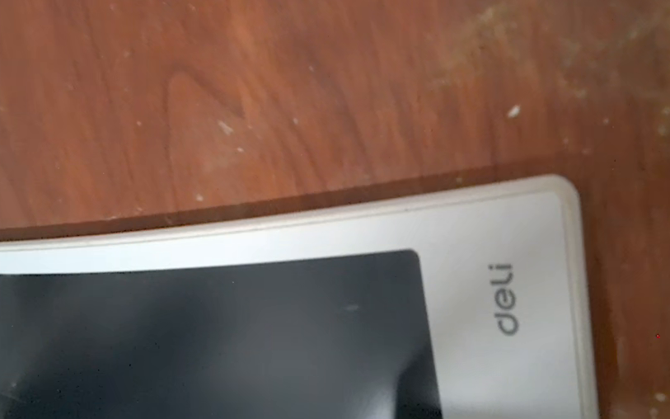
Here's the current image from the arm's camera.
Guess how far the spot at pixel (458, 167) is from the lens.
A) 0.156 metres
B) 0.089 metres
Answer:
B
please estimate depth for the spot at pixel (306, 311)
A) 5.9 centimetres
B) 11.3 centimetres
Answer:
B
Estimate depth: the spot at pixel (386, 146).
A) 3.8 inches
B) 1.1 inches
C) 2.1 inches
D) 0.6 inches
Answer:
A
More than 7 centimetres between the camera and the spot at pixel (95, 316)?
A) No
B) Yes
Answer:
B
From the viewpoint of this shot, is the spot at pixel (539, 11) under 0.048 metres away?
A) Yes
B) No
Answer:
B
